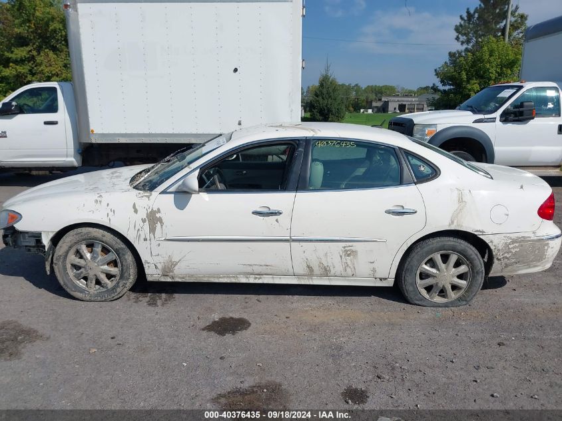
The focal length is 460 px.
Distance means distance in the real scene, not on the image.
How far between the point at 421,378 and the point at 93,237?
2915mm

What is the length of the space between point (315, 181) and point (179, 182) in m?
1.18

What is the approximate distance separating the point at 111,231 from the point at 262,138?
1.58m

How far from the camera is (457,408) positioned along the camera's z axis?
289 centimetres

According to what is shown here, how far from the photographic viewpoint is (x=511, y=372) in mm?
3245

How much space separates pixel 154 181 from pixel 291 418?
93.3 inches

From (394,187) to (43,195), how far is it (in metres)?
3.16

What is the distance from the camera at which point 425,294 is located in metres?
4.14

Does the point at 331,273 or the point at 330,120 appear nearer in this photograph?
the point at 331,273

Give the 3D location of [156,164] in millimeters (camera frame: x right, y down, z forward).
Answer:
(-1339, -493, 4964)

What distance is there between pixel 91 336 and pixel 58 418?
3.08ft

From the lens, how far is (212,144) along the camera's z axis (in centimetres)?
444

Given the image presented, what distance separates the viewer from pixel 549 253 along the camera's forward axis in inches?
161

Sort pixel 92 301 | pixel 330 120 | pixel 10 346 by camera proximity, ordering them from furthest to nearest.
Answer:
pixel 330 120 > pixel 92 301 > pixel 10 346

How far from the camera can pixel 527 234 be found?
4.03 metres

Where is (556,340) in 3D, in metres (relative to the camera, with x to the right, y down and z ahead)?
(2.17, 1.02, 3.66)

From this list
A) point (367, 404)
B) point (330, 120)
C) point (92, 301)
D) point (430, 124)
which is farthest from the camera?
point (330, 120)

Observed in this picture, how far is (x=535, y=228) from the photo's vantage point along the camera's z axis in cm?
404

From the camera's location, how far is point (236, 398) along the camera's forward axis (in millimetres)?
2967

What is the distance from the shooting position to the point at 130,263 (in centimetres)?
414

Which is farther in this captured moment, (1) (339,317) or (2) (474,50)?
(2) (474,50)

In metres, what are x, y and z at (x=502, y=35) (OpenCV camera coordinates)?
(15.93, -12.60, 33.32)

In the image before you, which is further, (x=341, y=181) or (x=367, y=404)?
(x=341, y=181)
